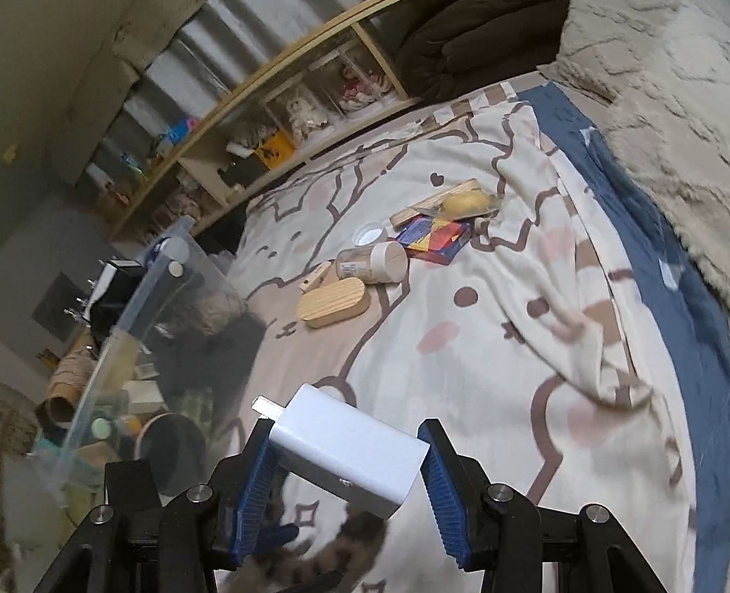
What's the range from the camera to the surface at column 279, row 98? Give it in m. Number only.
0.877
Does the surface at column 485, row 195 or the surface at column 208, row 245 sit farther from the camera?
surface at column 208, row 245
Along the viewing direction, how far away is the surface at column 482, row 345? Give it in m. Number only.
0.273
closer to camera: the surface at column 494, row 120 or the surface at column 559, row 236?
surface at column 559, row 236
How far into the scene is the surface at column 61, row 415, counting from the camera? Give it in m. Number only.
0.240
